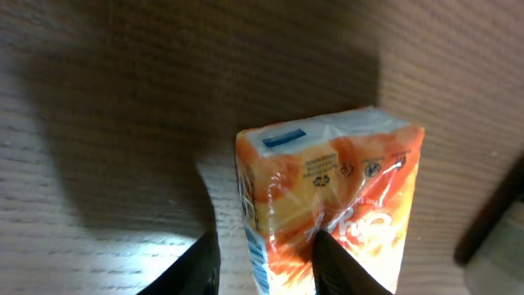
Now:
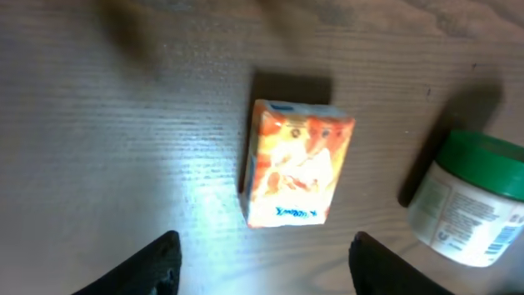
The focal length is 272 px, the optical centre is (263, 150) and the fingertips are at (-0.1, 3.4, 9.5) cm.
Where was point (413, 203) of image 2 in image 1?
[481, 261]
